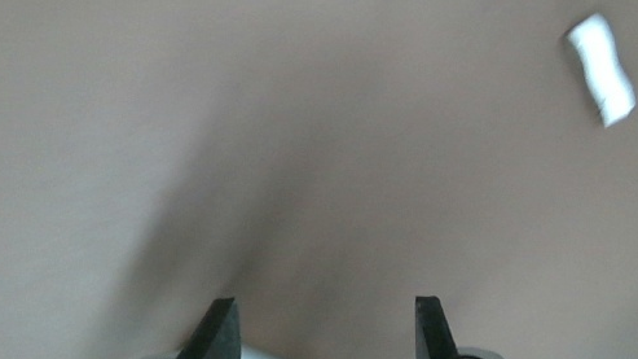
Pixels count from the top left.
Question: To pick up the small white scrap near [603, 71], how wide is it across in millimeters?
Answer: 24 millimetres

